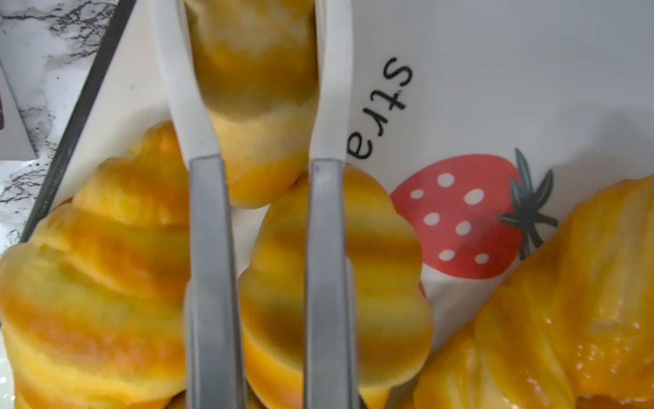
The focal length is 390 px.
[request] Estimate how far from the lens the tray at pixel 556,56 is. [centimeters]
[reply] 15.4 cm
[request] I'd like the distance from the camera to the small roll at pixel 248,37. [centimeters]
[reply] 11.7 cm
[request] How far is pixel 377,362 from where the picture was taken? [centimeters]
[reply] 12.2 cm
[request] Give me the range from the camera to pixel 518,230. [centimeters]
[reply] 16.2 cm
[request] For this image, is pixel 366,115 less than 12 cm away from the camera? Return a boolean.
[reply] False
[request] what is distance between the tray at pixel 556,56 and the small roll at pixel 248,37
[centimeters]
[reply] 11.5 cm
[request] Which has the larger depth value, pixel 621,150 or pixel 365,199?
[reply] Pixel 621,150
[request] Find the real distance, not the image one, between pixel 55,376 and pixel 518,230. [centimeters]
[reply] 17.0 cm
